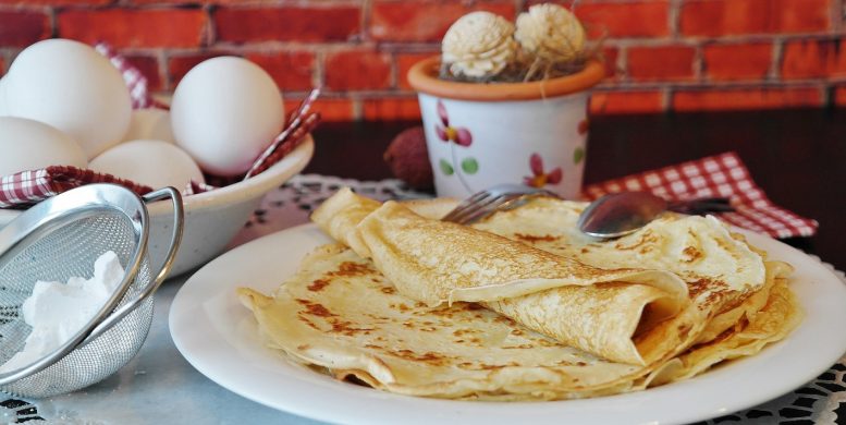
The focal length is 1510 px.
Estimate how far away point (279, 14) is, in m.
1.036
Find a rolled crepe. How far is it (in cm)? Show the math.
Location: (511, 278)
Endpoints: (315, 216), (681, 311)
Span in the image = sqrt((681 - 315)^2 + (311 - 216)^2) = 378 px
Real span: about 14.2 cm
Distance = focal length * real span / span in the image = 1510 * 14.2 / 378 = 56.7 cm
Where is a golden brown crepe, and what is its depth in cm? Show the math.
Location: (500, 345)
Endpoints: (243, 302), (796, 302)
Span in the image = 796 - 243 = 553 px
Real span: about 20.6 cm
Distance = focal length * real span / span in the image = 1510 * 20.6 / 553 = 56.2 cm
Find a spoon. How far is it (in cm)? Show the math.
Location: (637, 211)
Endpoints: (576, 222), (727, 201)
Span in the image = sqrt((727 - 576)^2 + (222 - 201)^2) = 152 px
Real span: about 6.6 cm
Distance = focal length * real span / span in the image = 1510 * 6.6 / 152 = 65.6 cm
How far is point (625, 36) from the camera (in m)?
1.025
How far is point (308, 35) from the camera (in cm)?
103.8
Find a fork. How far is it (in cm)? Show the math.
Location: (524, 194)
Endpoints: (443, 216), (733, 207)
Span in the image = sqrt((733 - 443)^2 + (216 - 207)^2) = 290 px
Real span: about 13.2 cm
Distance = focal length * real span / span in the image = 1510 * 13.2 / 290 = 68.7 cm
